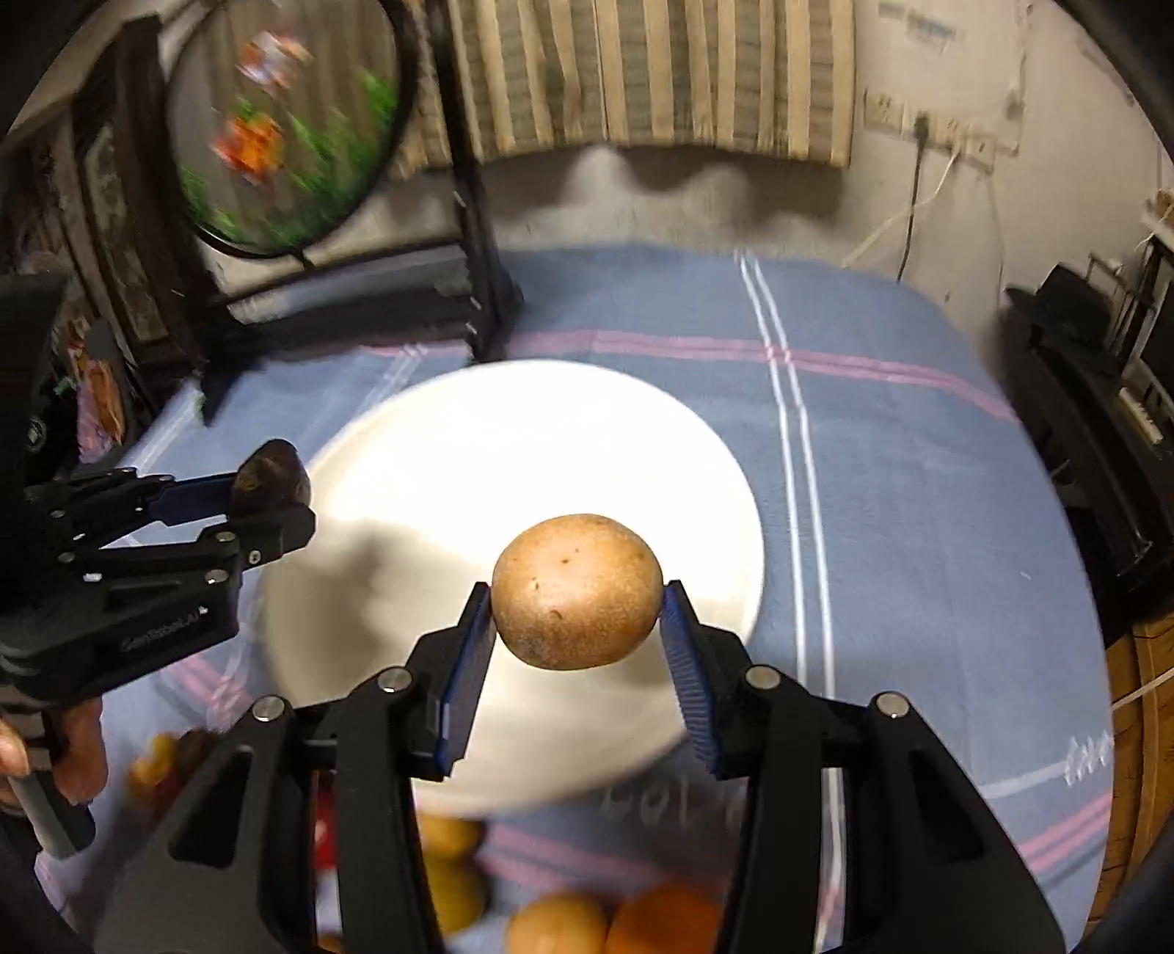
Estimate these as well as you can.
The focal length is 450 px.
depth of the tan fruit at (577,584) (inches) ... 4.0
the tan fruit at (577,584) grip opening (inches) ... 1.7
